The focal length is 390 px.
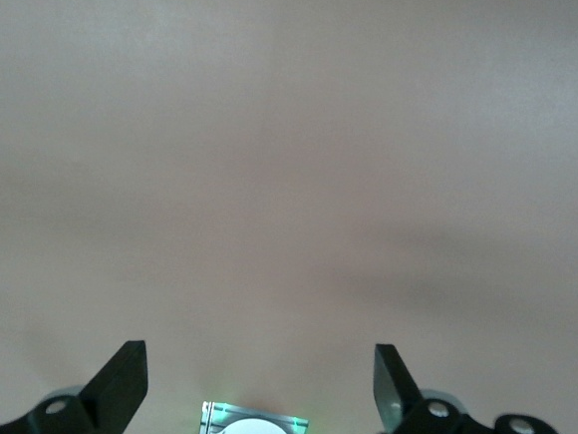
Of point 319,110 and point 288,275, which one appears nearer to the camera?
point 319,110

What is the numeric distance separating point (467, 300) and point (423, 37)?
0.415 metres

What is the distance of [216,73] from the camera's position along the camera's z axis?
55.1cm

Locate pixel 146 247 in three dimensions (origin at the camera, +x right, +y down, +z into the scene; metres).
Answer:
(-0.232, 0.050, 0.629)

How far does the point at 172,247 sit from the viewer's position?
0.627 m

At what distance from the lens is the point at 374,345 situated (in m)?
0.662

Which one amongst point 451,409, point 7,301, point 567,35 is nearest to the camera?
point 451,409

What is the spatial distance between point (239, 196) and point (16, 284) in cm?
42.2

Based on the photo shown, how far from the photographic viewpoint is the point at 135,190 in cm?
60.3

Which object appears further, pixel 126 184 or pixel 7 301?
pixel 7 301

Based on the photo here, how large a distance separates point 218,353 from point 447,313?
0.397m

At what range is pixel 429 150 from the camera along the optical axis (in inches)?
22.39

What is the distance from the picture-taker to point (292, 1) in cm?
52.0

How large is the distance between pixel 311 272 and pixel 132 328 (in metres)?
0.329

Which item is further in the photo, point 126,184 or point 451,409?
point 126,184

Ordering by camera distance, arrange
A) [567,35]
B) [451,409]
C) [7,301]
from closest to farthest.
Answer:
[451,409]
[567,35]
[7,301]

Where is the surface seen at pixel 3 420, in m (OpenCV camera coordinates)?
(-0.544, 0.387, 0.737)

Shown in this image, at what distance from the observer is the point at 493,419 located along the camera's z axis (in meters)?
0.691

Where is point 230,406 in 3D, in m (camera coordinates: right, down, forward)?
(-0.107, 0.347, 0.708)

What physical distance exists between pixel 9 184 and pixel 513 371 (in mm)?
895

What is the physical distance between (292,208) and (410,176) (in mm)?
185

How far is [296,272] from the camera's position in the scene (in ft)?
2.070

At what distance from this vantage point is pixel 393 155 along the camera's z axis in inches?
22.55
